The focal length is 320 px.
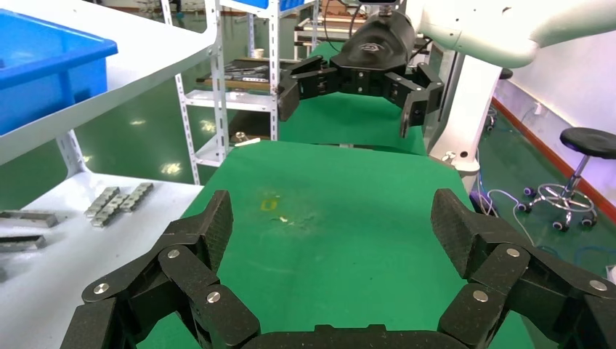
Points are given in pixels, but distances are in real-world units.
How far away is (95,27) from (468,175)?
1633 mm

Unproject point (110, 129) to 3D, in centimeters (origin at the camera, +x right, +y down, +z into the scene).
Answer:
(-175.2, -43.6, 277.7)

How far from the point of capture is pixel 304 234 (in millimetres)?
580

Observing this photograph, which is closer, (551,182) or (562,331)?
(562,331)

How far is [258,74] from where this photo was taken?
1.568m

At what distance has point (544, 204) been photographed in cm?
232.6

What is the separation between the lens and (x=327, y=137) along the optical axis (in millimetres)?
1415

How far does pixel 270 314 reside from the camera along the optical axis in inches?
17.53

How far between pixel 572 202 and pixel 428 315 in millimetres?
2377

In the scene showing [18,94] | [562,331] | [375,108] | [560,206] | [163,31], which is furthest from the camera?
[560,206]

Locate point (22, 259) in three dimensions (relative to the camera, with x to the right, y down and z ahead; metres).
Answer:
(-0.554, 0.157, 0.607)

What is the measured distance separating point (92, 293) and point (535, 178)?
318.4cm

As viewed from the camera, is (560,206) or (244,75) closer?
(244,75)

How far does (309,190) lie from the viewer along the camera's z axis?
0.693 meters

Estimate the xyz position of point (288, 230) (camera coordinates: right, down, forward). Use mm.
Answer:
(-39, 96, 587)

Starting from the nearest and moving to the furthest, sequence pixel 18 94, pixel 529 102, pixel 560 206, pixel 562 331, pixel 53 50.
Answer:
1. pixel 562 331
2. pixel 18 94
3. pixel 53 50
4. pixel 560 206
5. pixel 529 102

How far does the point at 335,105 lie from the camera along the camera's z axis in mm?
1334

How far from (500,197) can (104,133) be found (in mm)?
3263

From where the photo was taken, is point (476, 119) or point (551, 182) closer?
point (476, 119)

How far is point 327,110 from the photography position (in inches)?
53.39

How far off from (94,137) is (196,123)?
0.833 m

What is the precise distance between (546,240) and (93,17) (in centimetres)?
252.0

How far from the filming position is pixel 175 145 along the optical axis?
8.538 ft
